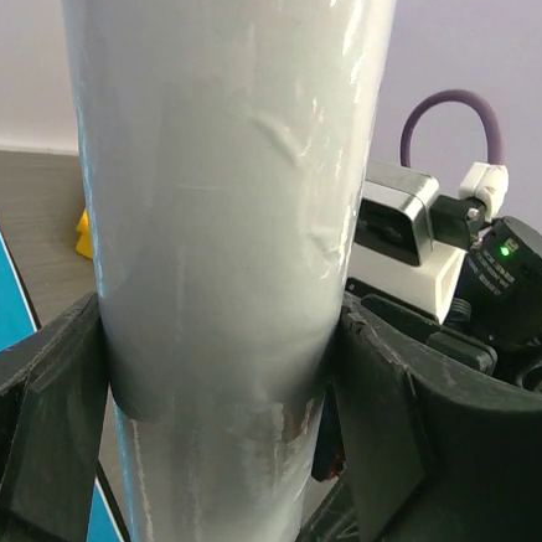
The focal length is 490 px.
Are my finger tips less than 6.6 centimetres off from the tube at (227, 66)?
no
